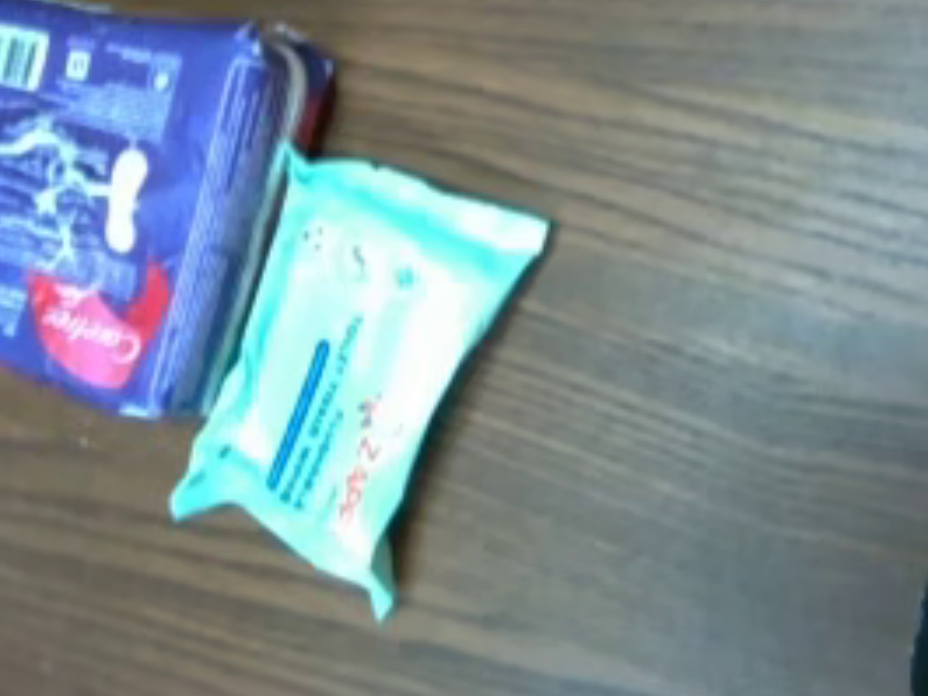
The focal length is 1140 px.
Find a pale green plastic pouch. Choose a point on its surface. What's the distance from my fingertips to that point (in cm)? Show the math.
Where the fingertips would meet: at (358, 596), depth ≈ 9.5 cm
Pale green plastic pouch: at (397, 260), depth ≈ 33.9 cm
Forward = object depth - fingertip depth = 33.9 - 9.5 = 24.4 cm
Right of the fingertips ≈ 1.1 cm
Down from the fingertips ≈ -1.1 cm
Total distance = √(forward² + right² + down²) = √(24.4² + 1.1² + (-1.1)²) = 24.4 cm
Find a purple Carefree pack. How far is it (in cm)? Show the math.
Location: (117, 120)
Edges: (24, 372), (162, 21)
Size in the image = √((162 - 24)² + (372 - 21)²) = 377 px
Actual size ≈ 12.0 cm
Depth = focal length × actual size / size in the image = 1140 × 12.0 / 377 = 36.3 cm
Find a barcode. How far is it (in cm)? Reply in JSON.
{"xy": [8, 47], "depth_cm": 37.8}
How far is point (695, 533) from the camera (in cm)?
31.5
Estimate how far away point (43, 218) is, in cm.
35.9
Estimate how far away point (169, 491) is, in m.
0.397
